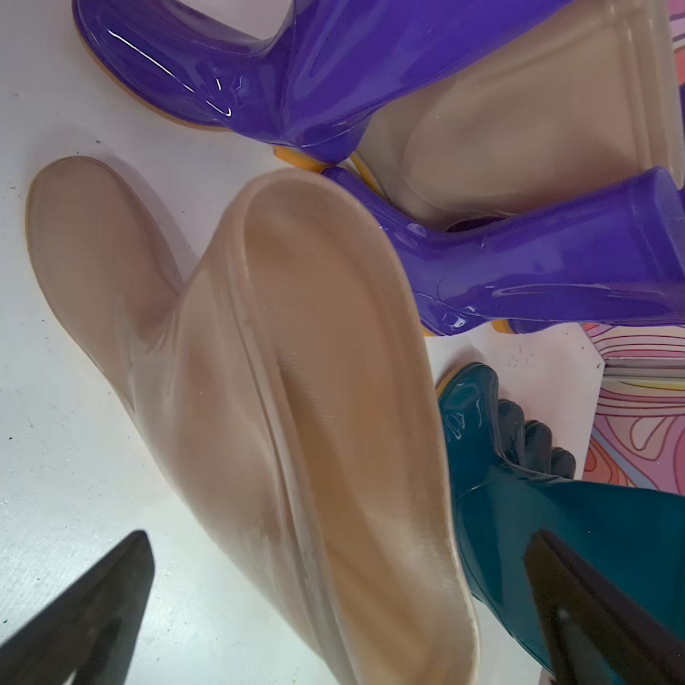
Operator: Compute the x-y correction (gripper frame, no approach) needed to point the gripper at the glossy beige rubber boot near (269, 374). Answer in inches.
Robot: 0.7 inches left / 1.5 inches up
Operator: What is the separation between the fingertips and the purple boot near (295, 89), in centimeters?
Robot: around 28.0 centimeters
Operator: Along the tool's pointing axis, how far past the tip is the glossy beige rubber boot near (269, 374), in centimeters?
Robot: around 1.9 centimeters
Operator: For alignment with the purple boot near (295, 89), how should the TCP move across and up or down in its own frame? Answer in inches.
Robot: 1.2 inches left / 4.4 inches up
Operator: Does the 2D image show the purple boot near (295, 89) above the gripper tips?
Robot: yes
